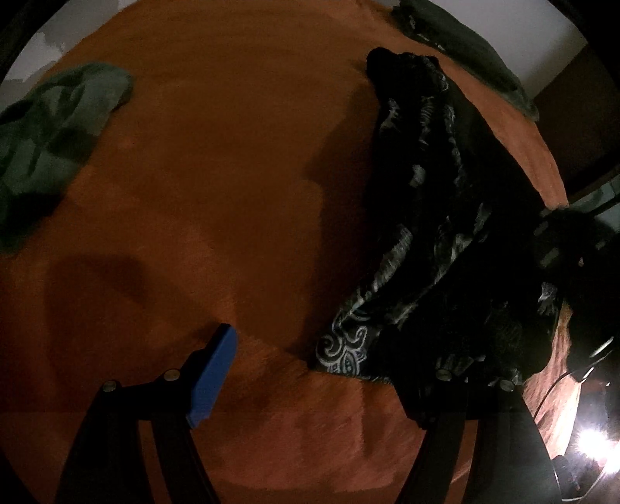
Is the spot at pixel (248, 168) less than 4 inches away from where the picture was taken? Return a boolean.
false
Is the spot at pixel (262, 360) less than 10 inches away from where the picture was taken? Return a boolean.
true
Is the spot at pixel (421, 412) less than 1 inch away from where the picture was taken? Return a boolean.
false
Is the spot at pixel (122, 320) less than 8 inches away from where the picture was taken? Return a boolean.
true
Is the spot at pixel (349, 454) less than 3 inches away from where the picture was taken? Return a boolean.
false
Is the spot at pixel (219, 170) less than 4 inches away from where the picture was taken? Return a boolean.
false
